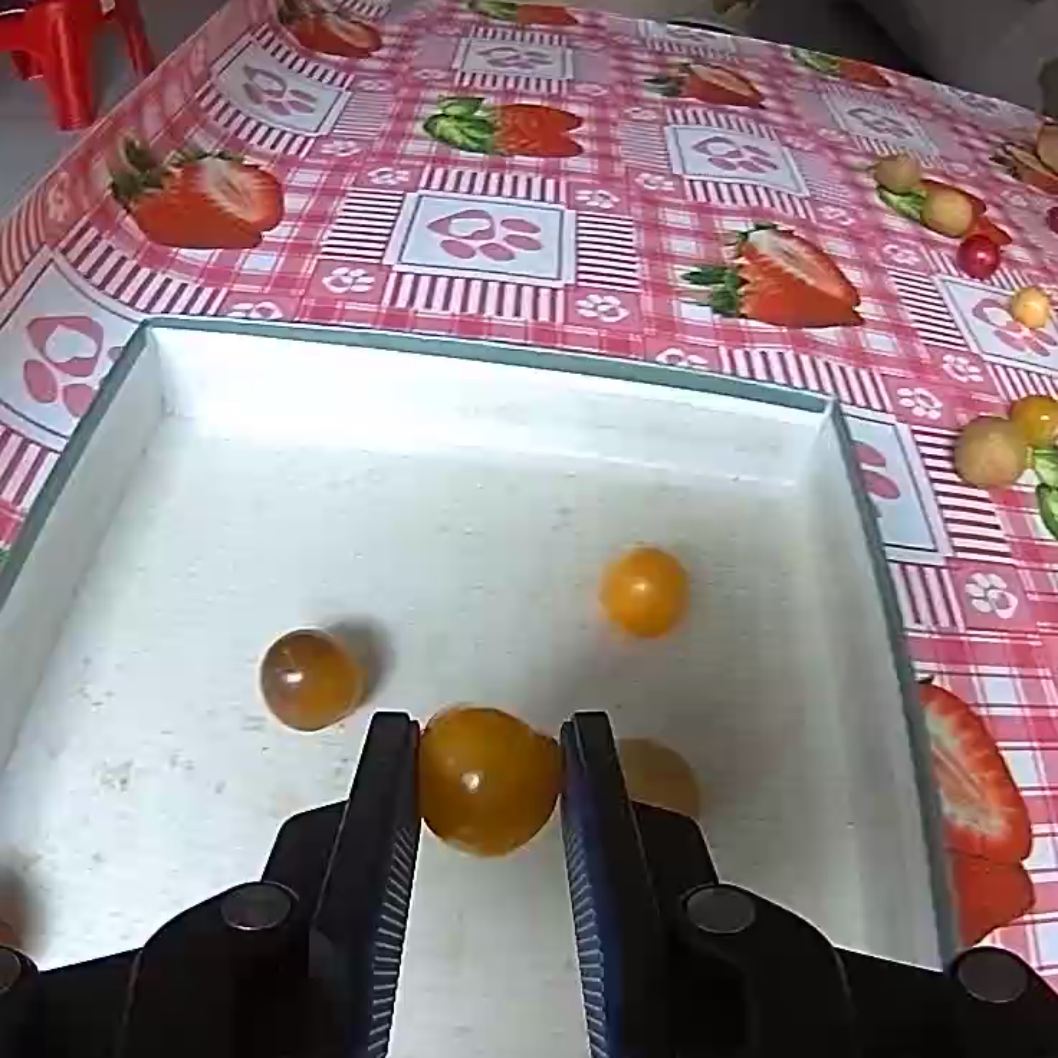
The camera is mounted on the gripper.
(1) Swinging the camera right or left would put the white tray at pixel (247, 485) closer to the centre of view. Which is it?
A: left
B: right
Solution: A
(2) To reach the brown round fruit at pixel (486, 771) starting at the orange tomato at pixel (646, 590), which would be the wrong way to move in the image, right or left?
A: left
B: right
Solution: B
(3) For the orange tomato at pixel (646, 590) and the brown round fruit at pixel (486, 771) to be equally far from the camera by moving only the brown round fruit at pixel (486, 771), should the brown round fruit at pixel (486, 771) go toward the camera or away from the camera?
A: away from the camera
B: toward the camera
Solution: A
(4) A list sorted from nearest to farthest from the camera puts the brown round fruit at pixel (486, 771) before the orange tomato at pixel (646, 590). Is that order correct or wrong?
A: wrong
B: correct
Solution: B
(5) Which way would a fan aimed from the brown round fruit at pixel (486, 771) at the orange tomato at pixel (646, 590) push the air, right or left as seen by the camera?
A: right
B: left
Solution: A
